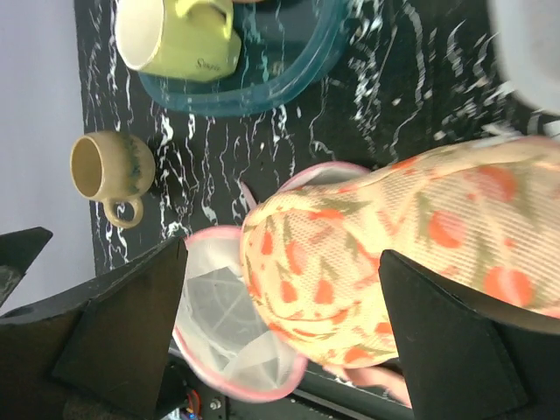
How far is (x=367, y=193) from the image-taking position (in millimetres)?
271

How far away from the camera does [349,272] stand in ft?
0.91

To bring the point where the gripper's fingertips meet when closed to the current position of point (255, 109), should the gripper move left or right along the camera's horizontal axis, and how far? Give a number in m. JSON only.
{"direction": "left", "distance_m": 0.023}

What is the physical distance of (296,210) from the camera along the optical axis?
0.984 feet

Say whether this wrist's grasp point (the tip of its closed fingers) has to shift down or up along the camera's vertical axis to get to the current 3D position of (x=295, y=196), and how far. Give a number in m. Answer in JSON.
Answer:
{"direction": "up", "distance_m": 0.035}

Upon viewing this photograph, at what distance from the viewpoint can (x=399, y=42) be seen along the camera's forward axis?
11.69 inches

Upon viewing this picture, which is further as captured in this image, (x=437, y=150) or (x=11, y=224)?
(x=11, y=224)

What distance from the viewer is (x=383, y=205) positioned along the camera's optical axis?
26.3 centimetres

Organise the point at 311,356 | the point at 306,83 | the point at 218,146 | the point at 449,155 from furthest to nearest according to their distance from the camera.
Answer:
the point at 218,146
the point at 311,356
the point at 306,83
the point at 449,155

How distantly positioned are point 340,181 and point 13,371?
0.911ft

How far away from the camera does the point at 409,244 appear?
253 millimetres

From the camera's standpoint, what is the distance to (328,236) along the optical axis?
0.28 m

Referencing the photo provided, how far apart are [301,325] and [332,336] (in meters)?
0.03

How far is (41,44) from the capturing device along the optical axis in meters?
0.59

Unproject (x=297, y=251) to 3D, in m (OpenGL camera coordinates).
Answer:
(0.012, -0.032, -0.293)

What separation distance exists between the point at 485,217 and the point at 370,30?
19.8cm

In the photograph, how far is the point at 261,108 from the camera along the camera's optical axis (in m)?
0.30

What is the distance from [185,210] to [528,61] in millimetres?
413

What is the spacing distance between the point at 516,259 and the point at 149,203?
1.553 ft

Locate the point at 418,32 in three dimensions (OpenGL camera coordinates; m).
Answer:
(0.115, 0.153, -0.288)

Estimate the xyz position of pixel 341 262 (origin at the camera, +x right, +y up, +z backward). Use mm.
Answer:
(47, -39, -280)

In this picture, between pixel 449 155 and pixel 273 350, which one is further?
pixel 273 350

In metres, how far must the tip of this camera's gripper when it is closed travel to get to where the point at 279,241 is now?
0.16

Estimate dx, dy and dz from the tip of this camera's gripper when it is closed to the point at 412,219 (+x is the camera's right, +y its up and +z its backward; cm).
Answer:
(9.6, 1.5, -10.1)

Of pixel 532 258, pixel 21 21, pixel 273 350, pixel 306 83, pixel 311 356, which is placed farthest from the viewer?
pixel 21 21

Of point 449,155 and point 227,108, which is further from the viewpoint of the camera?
point 227,108

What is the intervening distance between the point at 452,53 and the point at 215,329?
350 millimetres
